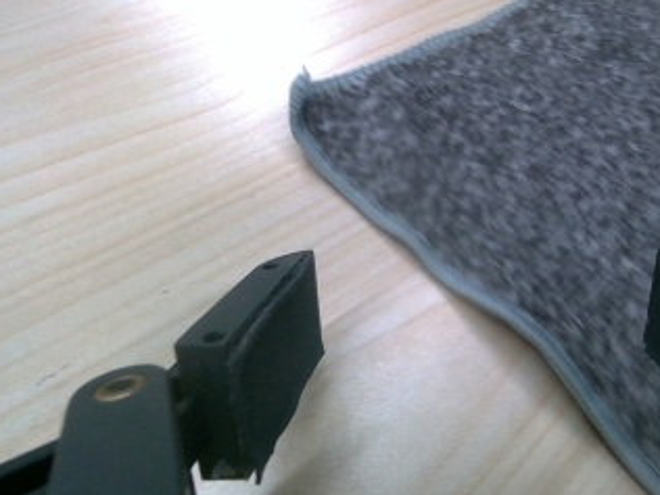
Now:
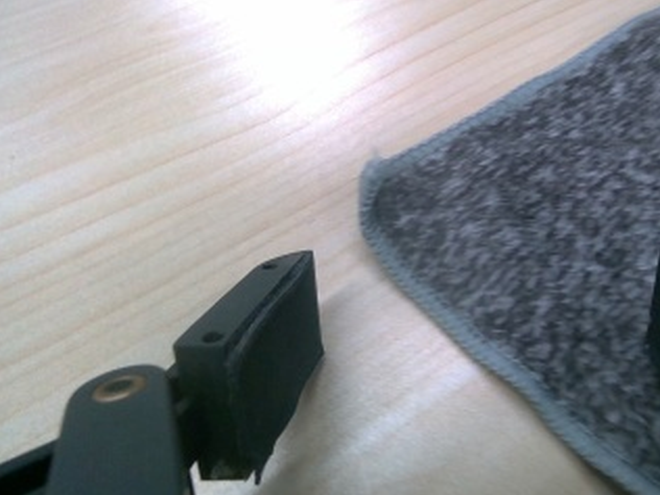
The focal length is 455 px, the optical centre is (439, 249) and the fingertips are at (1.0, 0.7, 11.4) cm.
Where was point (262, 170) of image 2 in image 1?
[208, 151]
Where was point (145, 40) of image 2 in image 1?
[99, 30]
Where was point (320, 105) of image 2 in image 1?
[266, 95]
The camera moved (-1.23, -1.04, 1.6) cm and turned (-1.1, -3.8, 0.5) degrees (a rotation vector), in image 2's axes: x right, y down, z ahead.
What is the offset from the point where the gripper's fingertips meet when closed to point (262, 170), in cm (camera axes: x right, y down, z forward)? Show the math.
Same point in image 1: (208, 151)
Lens distortion: small
With the camera's turn undone = (208, 151) rotated by (1.1, 3.8, -0.5) degrees = (243, 147)
Shift in y = 147 − 170 = -23 px
Pixels from centre = 147 − 249 = -102 px
Depth = (focal length × move down − pixels from centre × move ahead) / shift = (455 × (-1.04) − (-102) × 1.6) / (-23) = (-473.2 − (-163.2)) / (-23) = -310 / (-23) = 13.5 cm
Right of the camera = (x − centre x) × depth / focal length = (262 − 439) × 13.5 / 455 = -5.3 cm
Down from the camera = (y − centre y) × depth / focal length = (170 − 249) × 13.5 / 455 = -2.3 cm
From the fingertips = (right, down, depth) − fingertips = (-5.3, -2.3, 13.5) − (1.0, 0.7, 11.4) = (-6.3, -3.0, 2.1) cm
Is that point where the fingertips would close? no
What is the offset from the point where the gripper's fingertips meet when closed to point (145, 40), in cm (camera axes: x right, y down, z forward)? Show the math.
Same point in image 1: (99, 30)
Lens distortion: small
With the camera's turn undone = (99, 30) rotated by (1.1, 3.8, -0.5) degrees = (139, 32)
Shift in y = 32 − 40 = -8 px, too small to triangulate
Depth by eye ≈ 15.4 cm
Right of the camera ≈ -10.1 cm
Down from the camera ≈ -7.1 cm
From the fingertips = (right, down, depth) − fingertips = (-10.1, -7.1, 15.4) − (1.0, 0.7, 11.4) = (-11.1, -7.8, 4.0) cm
Is that point where the fingertips would close? no
